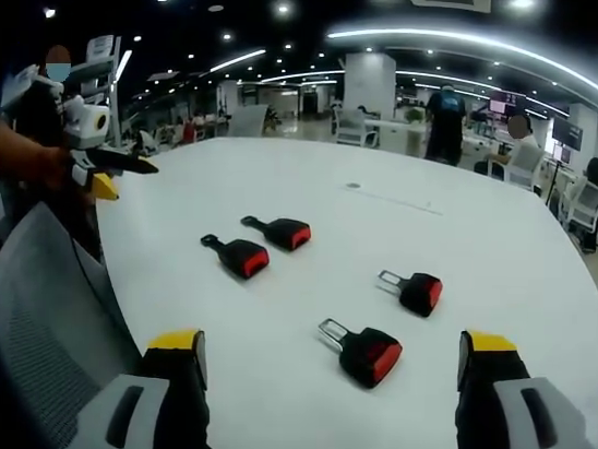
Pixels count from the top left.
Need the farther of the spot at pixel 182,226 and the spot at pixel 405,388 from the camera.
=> spot at pixel 182,226
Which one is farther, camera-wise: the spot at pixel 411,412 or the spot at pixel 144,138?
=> spot at pixel 144,138
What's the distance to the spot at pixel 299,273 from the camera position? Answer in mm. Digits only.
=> 340
